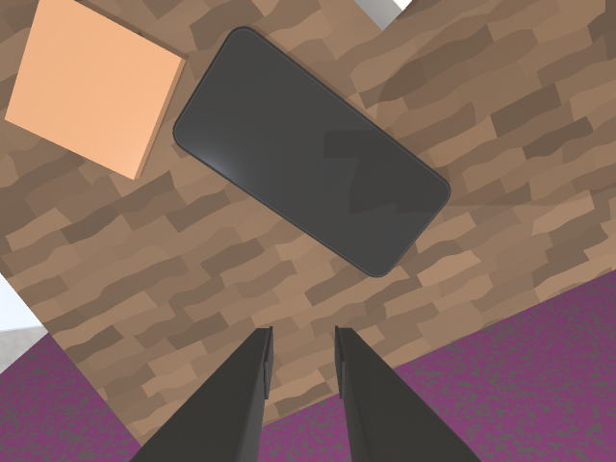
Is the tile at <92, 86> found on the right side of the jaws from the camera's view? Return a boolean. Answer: false
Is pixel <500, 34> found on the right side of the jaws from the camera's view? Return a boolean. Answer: true
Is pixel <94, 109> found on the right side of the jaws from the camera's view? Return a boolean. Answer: false
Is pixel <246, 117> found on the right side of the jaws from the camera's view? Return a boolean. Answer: false
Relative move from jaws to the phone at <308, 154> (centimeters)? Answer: 0.3 right, 4.8 up and 10.2 forward
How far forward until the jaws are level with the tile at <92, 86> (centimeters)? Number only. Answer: 9.9
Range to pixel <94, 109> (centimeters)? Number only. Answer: 18.5
